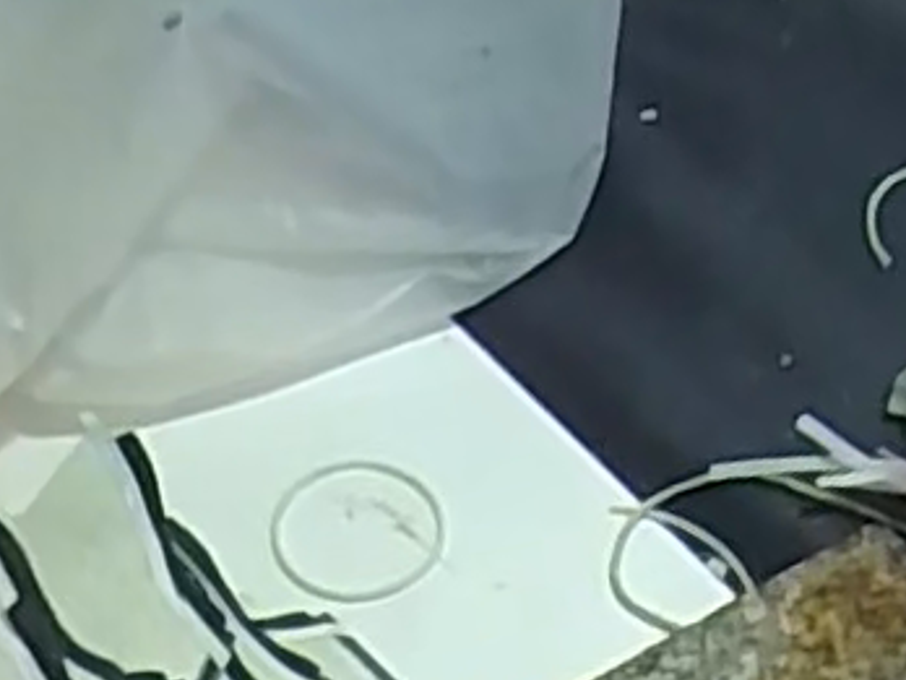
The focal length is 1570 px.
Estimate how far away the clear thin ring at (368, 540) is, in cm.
42.8
